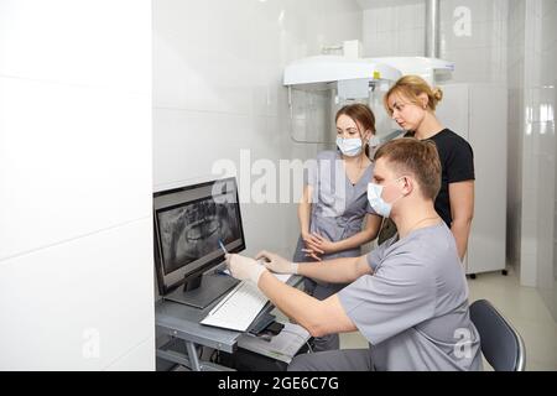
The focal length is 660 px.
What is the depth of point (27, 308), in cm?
147.7
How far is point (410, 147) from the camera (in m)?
1.925
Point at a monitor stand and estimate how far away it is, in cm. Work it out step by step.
Position in the image: (202, 290)
Endpoints: (165, 298), (237, 280)
Size in the image = sqrt((237 - 165)^2 + (298 - 280)^2) = 74 px
Actual size: about 25.4 cm
Distance from the camera = focal length * actual size / size in the image = 660 * 25.4 / 74 = 226.5 cm
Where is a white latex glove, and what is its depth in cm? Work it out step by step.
Position in the image: (277, 262)
Endpoints: (256, 255), (297, 271)
Size in the image = sqrt((297 - 256)^2 + (271 - 255)^2) = 44 px
Actual size: about 15.8 cm
Distance from the camera = focal length * actual size / size in the image = 660 * 15.8 / 44 = 237.0 cm
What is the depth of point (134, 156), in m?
1.724
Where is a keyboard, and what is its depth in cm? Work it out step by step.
Position in the image: (239, 307)
Endpoints: (207, 324), (289, 275)
Size in the image = sqrt((289 - 207)^2 + (324 - 275)^2) = 96 px
Actual size: about 30.2 cm
Distance from the camera = focal length * actual size / size in the image = 660 * 30.2 / 96 = 207.6 cm
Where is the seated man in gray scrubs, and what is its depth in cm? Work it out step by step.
Position in the image: (385, 280)
Endpoints: (350, 369), (435, 149)
Size in the image = sqrt((435 - 350)^2 + (369 - 149)^2) = 236 px
Actual size: about 66.3 cm
Distance from the camera = focal length * actual size / size in the image = 660 * 66.3 / 236 = 185.4 cm
